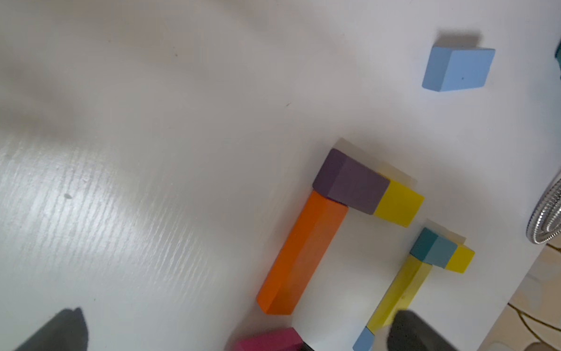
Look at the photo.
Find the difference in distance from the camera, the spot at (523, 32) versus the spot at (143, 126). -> 6.6 inches
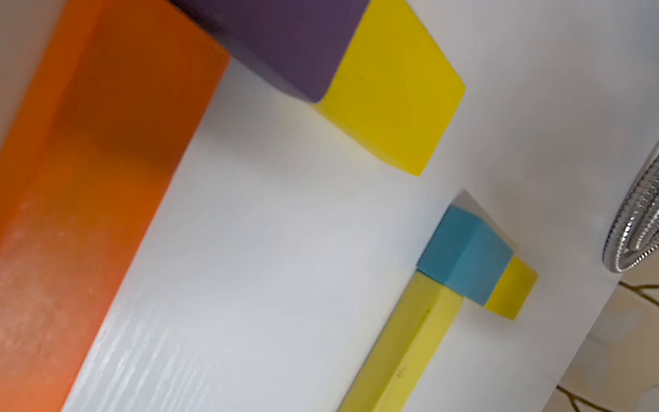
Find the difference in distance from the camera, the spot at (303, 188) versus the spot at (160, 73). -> 2.5 inches
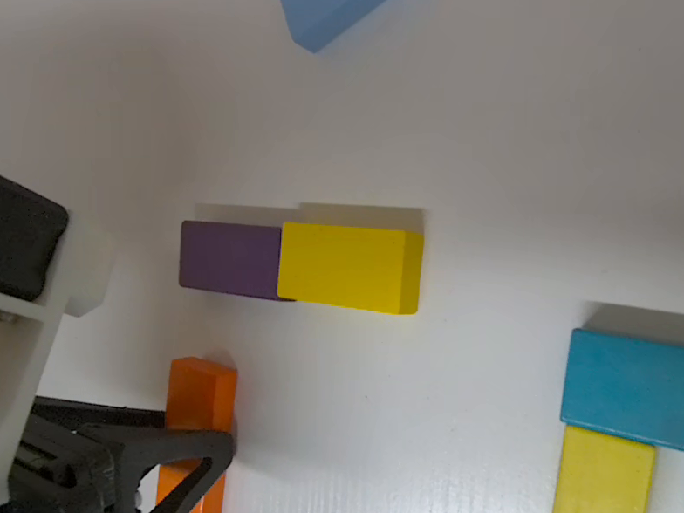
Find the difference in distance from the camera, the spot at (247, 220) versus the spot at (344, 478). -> 1.5 inches
